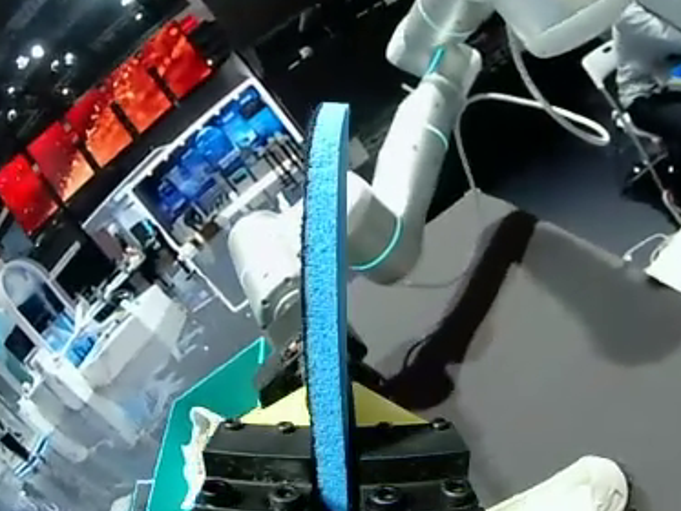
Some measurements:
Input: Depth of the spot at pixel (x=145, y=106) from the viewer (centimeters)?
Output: 505.6 cm
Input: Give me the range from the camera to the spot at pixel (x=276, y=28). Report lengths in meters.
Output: 2.002 m
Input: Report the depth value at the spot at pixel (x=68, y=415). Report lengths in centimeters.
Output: 416.0 cm
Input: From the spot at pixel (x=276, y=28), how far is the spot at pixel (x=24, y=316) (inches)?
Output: 188.6 in
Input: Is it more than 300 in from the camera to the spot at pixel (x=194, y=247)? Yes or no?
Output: no
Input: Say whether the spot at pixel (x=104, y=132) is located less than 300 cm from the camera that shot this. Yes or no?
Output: no
